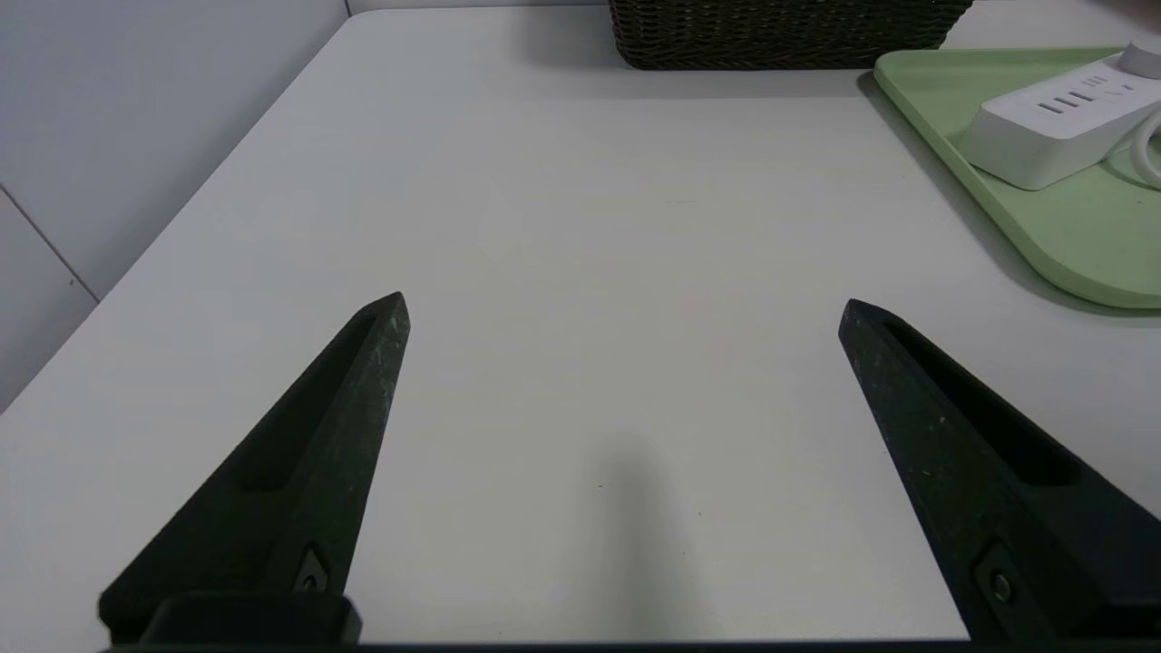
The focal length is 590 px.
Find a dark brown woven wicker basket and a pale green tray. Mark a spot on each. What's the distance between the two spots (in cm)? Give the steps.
Dark brown woven wicker basket: at (736, 34), depth ≈ 41.0 cm
Pale green tray: at (1082, 225), depth ≈ 28.3 cm
Difference in the image plane ≈ 20.8 cm
Depth difference = 41.0 - 28.3 = 12.7 cm
Straight-line distance = √(difference in the image plane² + depth difference²) = √(20.8² + 12.7²) = 24.4 cm
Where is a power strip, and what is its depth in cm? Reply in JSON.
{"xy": [1058, 125], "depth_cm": 29.1}
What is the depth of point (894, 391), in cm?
10.3
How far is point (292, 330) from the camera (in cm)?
25.0
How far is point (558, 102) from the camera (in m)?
0.403
